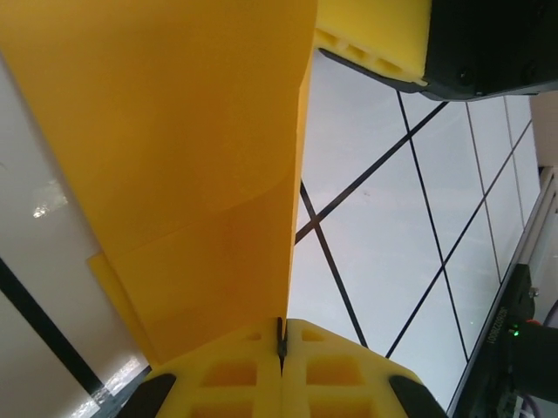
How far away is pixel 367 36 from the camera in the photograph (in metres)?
0.10

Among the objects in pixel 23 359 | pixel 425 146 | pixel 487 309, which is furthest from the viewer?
pixel 487 309

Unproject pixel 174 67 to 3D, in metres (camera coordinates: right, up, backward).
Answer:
(-0.032, 0.044, -0.106)

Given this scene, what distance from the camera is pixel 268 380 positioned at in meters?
0.06

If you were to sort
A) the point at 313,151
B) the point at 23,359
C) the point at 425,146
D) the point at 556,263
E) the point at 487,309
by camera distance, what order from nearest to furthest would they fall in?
the point at 23,359 → the point at 313,151 → the point at 425,146 → the point at 487,309 → the point at 556,263

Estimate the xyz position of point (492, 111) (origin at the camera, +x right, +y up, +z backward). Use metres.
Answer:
(0.198, 0.092, -0.315)

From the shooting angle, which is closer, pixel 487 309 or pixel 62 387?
pixel 62 387

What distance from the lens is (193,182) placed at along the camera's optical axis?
11.1cm

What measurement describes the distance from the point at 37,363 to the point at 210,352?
0.163ft

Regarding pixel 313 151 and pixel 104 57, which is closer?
pixel 104 57

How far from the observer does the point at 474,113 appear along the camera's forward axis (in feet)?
0.94

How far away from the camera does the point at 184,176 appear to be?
0.360ft

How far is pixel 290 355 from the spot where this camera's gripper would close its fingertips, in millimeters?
24

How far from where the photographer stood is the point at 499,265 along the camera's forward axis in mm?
335

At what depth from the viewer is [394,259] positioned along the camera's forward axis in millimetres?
201

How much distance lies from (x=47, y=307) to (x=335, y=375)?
7.3cm

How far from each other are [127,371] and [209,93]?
89mm

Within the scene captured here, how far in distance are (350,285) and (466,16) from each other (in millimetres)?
120

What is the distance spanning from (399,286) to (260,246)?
0.393 feet

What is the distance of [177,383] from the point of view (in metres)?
0.06

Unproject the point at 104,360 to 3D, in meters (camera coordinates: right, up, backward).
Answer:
(-0.049, -0.042, -0.097)

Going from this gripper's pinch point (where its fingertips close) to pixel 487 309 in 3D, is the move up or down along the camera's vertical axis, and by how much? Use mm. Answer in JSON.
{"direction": "down", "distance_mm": 57}

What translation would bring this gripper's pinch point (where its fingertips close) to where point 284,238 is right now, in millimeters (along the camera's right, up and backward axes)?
(1, 24, -32)

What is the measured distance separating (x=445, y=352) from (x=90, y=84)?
275 millimetres

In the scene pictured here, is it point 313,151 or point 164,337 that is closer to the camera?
point 164,337

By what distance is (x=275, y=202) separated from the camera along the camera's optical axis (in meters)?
0.12

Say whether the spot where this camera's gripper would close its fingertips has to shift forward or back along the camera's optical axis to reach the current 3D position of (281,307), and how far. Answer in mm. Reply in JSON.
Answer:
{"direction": "forward", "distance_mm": 30}
